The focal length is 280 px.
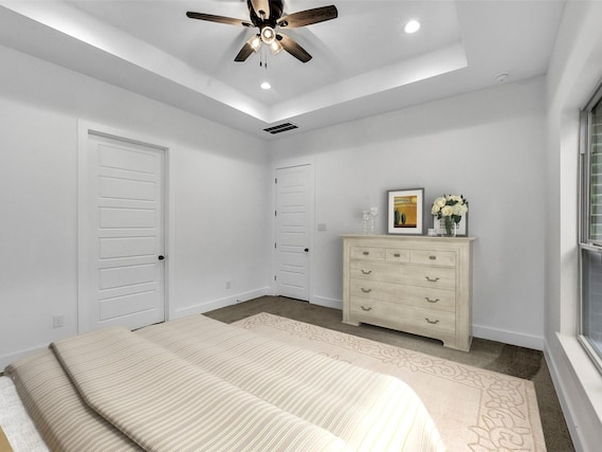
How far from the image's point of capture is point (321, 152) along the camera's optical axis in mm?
4358

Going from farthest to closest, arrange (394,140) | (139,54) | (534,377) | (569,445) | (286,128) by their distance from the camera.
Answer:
(286,128), (394,140), (139,54), (534,377), (569,445)

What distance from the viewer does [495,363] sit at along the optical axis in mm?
2446

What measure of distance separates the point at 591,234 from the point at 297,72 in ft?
10.1

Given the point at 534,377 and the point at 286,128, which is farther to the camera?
the point at 286,128

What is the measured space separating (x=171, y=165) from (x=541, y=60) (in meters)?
4.07

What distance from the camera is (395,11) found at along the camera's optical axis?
2296 mm

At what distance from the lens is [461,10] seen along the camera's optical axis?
1929 mm

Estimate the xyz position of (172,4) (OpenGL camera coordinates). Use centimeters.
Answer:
(-105, 182, -229)

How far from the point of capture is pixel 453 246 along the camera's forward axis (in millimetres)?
2774

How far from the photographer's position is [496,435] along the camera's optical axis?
63.3 inches

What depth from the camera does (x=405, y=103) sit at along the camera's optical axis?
342 centimetres

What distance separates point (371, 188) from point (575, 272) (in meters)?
2.32

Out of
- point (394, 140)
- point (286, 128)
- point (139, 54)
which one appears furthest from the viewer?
point (286, 128)

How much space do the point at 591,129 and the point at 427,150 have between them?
1.67 meters

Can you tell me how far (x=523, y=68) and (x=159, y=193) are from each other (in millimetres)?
4192

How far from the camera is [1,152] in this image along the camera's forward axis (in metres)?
2.41

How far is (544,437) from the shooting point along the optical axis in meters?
1.58

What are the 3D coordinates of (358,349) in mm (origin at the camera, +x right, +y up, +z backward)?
(567, -1225, -2723)

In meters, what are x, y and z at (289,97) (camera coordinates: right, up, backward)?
(-0.16, 1.81, -3.91)

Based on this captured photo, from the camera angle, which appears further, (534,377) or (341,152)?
(341,152)

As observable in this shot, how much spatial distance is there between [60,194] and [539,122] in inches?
189
